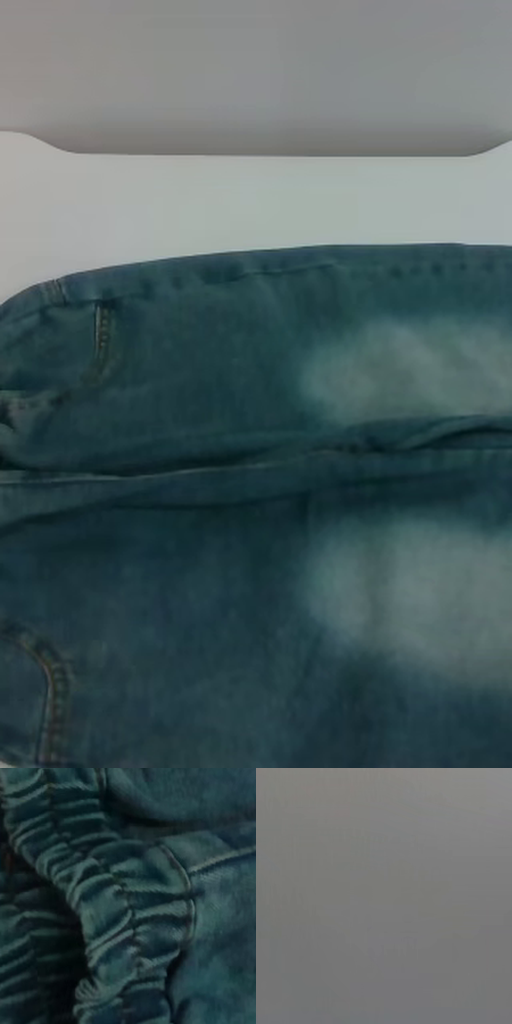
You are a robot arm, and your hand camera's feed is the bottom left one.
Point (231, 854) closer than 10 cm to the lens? no
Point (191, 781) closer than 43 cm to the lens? yes
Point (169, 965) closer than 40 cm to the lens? yes
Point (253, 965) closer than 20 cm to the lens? no
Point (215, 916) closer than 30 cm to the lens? yes
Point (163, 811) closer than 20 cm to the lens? no
